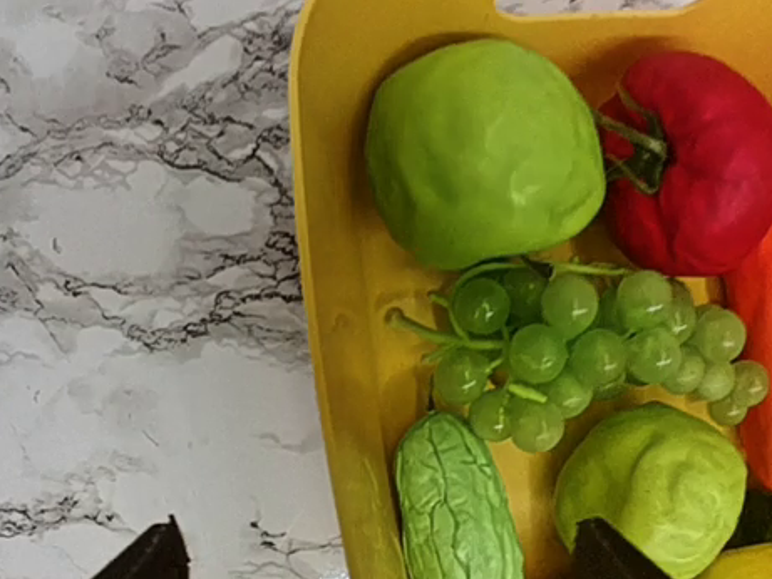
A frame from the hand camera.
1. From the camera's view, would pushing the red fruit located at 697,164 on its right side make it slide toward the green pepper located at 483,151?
Yes.
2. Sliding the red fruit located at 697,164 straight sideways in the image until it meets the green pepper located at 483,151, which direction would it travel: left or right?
Left.
